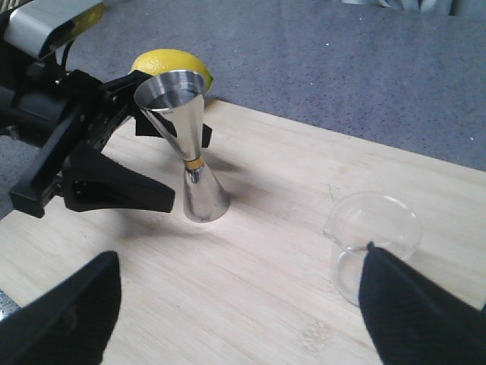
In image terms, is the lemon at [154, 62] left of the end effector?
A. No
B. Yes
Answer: B.
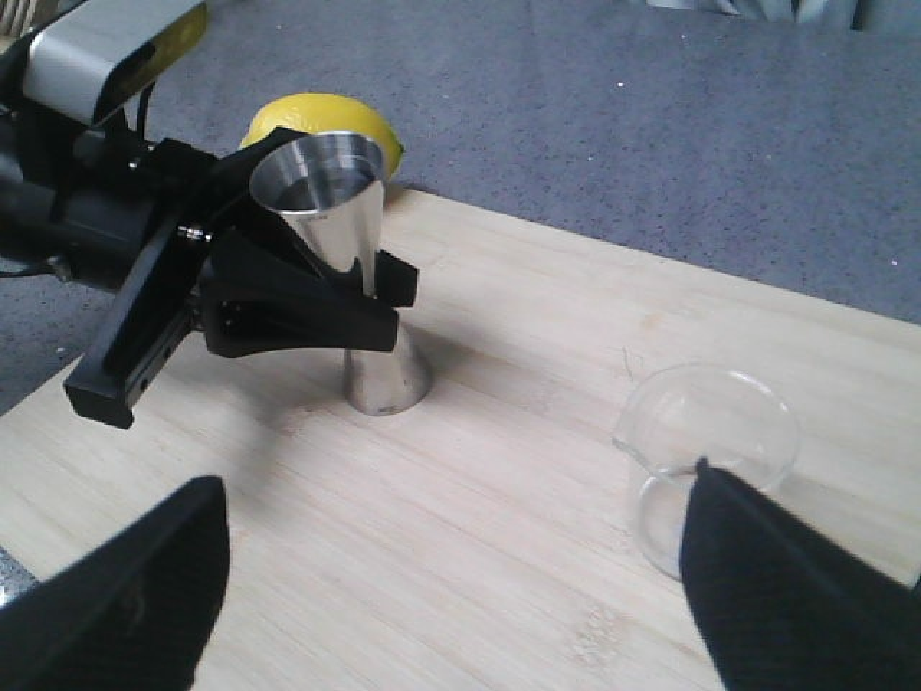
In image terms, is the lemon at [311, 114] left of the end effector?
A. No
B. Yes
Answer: B.
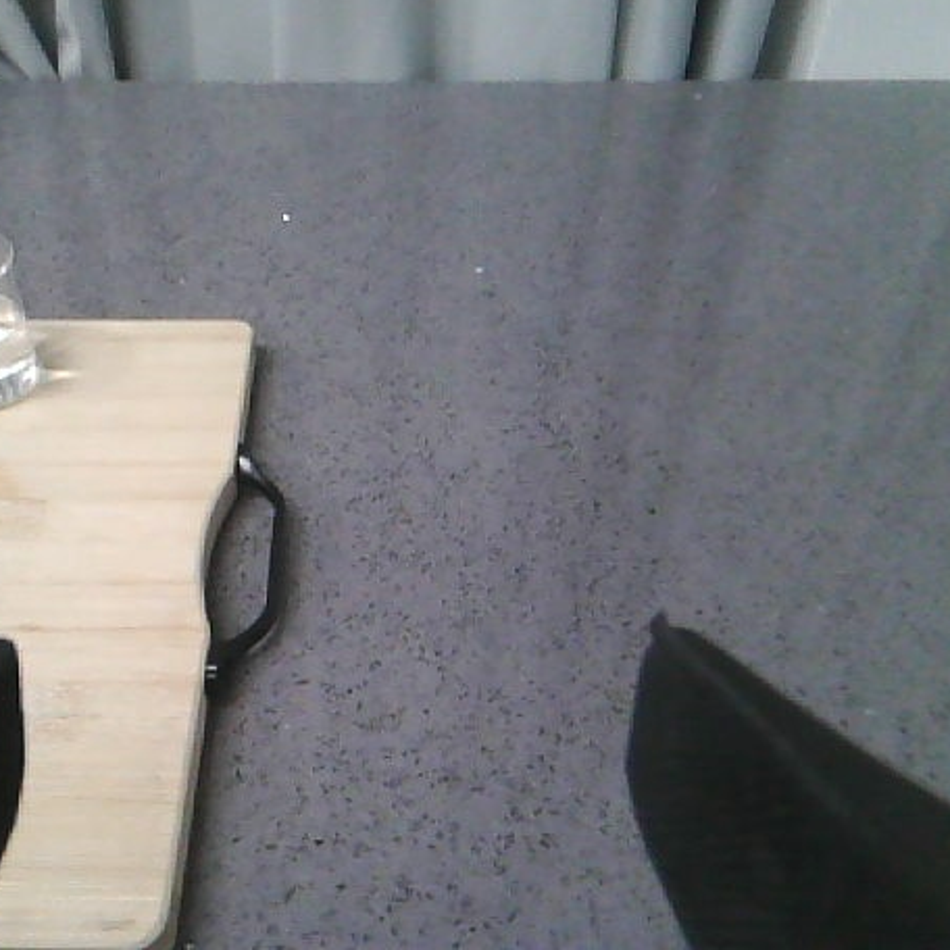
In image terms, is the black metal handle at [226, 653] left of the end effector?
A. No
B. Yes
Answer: B.
